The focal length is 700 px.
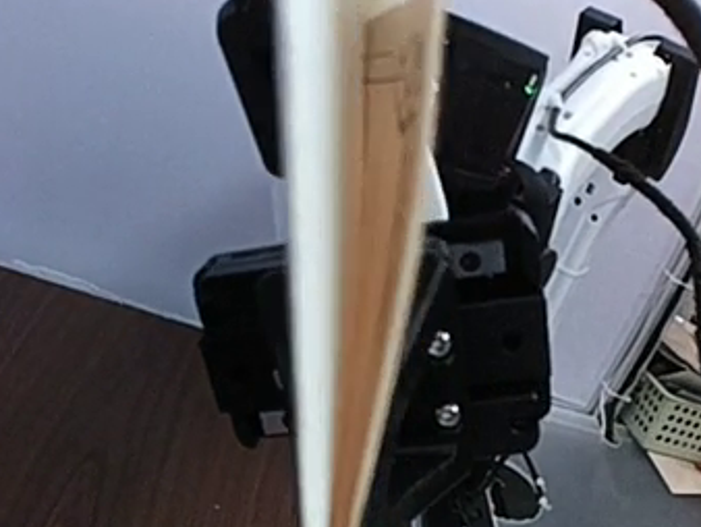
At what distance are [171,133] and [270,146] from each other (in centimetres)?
60.3

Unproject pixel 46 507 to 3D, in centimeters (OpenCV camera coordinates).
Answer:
(-22.5, 18.0, 46.3)

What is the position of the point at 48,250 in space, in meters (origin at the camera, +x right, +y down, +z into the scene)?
(-0.362, -0.018, 0.787)

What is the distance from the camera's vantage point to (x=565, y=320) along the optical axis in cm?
82.9

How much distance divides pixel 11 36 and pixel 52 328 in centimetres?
33.2

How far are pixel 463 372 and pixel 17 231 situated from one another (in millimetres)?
736

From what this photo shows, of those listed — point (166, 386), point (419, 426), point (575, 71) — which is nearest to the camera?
point (419, 426)

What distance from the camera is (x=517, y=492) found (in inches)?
26.08

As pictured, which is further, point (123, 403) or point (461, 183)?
point (123, 403)

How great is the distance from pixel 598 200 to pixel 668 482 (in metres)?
0.455

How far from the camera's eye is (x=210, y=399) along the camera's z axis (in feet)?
2.148

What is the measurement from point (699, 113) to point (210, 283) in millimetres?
703

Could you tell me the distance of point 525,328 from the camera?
0.630ft

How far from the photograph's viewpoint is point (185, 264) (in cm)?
79.1

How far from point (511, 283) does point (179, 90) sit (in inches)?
23.70

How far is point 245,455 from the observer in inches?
23.67

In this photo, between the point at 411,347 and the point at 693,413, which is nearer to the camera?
the point at 411,347

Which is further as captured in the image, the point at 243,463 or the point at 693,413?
the point at 693,413

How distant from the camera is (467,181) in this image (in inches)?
10.04

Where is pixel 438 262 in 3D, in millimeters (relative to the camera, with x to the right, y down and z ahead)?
(22, 0, 170)

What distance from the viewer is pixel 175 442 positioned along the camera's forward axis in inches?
22.95

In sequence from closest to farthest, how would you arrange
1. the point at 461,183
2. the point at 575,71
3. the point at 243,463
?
the point at 461,183, the point at 575,71, the point at 243,463

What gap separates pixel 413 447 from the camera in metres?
0.176
